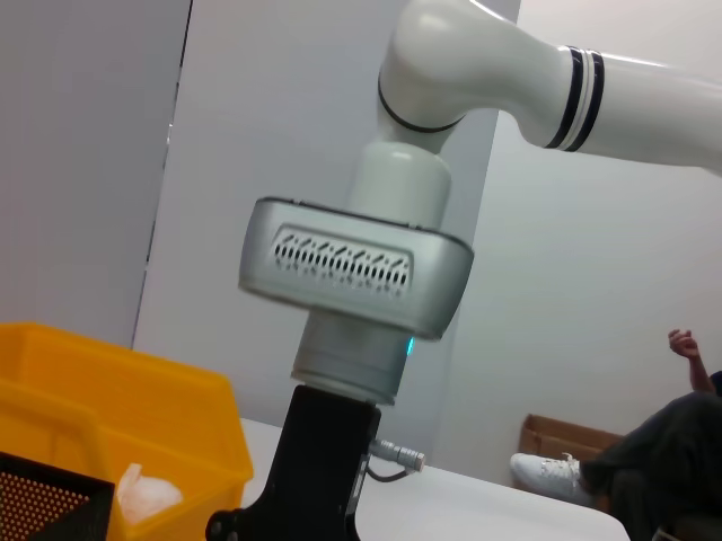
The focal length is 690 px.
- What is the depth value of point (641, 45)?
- 2427 mm
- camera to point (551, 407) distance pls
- 2851 mm
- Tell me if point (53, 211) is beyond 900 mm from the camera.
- no
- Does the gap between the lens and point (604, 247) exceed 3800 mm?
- no
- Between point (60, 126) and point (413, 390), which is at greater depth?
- point (413, 390)
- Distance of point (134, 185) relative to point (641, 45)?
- 2158 mm
